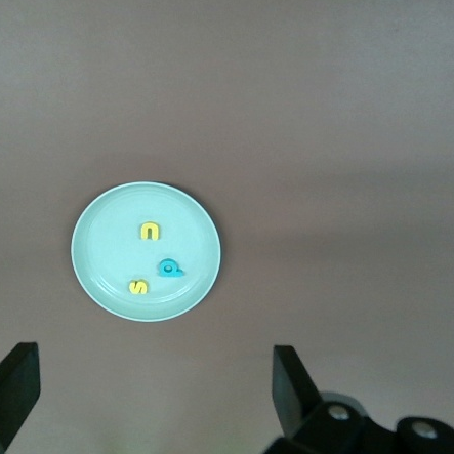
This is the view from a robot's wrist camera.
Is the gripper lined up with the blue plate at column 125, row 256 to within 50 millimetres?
No
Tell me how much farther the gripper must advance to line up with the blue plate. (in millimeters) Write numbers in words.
Three hundred eighty-three millimetres
